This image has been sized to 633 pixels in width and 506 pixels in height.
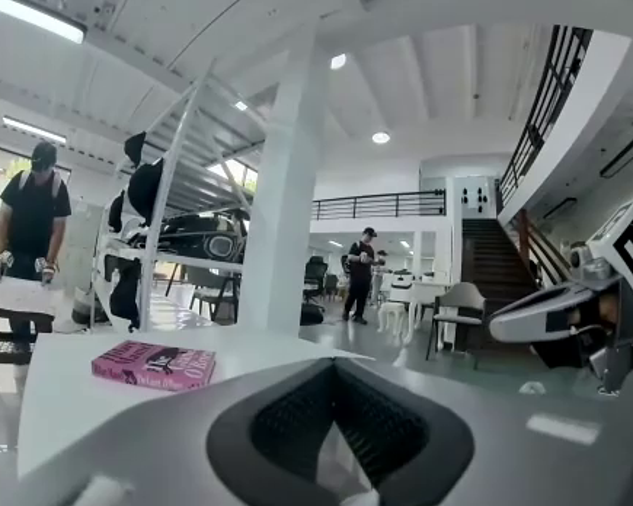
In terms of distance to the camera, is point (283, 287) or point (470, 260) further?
point (470, 260)

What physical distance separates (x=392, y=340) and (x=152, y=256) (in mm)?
2735

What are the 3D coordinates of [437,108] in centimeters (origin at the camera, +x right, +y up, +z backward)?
(377.0, 467.1, -565.2)

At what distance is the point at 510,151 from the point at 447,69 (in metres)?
3.520

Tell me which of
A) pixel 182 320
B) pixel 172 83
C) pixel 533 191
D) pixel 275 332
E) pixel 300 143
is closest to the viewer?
pixel 275 332

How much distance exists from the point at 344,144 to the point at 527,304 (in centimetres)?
846.2

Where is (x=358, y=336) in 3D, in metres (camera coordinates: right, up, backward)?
(0.563, -1.146, -2.846)

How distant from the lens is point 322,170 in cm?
773.2

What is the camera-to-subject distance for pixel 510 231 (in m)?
4.620

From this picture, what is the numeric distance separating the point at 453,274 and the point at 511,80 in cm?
604.1

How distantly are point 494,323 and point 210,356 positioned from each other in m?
0.567

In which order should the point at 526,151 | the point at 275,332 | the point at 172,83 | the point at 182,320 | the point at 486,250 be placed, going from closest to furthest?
the point at 275,332
the point at 182,320
the point at 172,83
the point at 526,151
the point at 486,250

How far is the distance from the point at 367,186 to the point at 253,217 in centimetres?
665.5

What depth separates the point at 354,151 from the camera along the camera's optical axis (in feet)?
24.171

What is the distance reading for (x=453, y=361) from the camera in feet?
6.152

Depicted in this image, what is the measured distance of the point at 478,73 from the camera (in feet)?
12.450

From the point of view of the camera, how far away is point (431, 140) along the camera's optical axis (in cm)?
643.1

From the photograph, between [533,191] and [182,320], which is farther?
[533,191]

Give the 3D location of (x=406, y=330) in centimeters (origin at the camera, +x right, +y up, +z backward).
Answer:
(130.8, -115.1, -295.4)

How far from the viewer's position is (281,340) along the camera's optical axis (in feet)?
2.677

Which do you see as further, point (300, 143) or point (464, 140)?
point (464, 140)

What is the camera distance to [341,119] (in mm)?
6757

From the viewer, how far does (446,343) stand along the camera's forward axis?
2265mm
